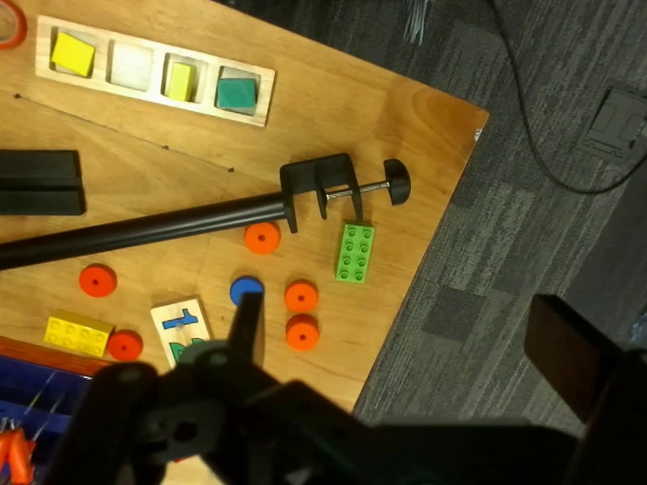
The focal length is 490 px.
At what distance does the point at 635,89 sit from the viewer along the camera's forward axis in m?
1.40

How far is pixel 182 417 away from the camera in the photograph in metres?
0.11

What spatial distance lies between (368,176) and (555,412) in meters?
1.58

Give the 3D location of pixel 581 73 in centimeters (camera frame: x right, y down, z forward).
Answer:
(70.0, -46.0, 137.2)

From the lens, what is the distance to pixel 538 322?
15.7 centimetres

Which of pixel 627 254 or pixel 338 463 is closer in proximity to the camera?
pixel 338 463

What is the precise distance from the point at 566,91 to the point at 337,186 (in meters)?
1.15

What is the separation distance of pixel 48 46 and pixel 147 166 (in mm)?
135

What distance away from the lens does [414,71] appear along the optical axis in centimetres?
133.2

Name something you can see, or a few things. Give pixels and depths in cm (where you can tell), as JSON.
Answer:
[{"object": "blue ring", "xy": [245, 289]}, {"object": "black clamp pole", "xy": [141, 232], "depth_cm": 47.7}, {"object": "board", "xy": [178, 323], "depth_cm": 54.4}, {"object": "green brick", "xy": [356, 252], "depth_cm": 52.3}]

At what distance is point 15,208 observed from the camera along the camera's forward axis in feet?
1.60

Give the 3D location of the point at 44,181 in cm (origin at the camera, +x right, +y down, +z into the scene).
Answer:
(-27.8, -6.1, 48.5)

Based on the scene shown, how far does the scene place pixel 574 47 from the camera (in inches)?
53.11

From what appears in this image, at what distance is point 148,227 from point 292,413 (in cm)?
42.5

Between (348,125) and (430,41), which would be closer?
(348,125)

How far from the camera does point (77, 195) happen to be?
490mm

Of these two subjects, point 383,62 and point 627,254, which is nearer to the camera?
point 383,62

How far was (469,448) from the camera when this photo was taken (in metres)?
0.09
